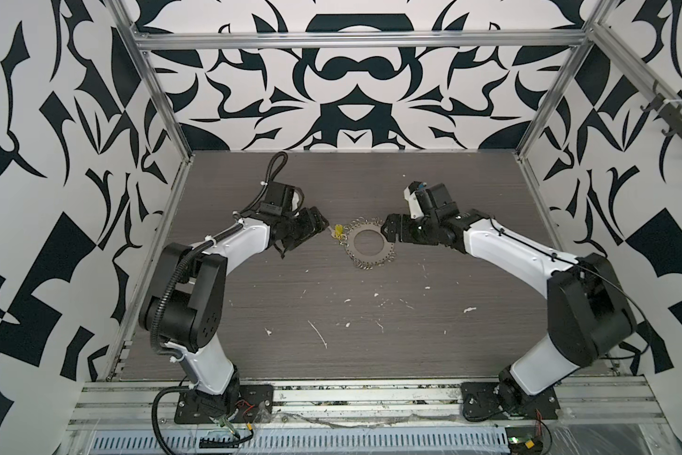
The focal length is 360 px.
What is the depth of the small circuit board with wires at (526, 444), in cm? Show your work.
Actual size: about 7.6 cm
Edge pixels: (507, 446), (544, 442)
Size in the image = sqrt((544 - 507)^2 + (446 - 442)^2) = 37 px
Depth = focal length * actual size / size in the image = 360 * 7.6 / 37 = 73.9 cm
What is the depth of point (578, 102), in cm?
100.2
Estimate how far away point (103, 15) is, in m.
0.863
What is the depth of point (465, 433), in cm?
72.5
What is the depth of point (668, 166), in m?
0.738
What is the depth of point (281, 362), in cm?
81.8
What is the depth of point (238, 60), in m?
1.008
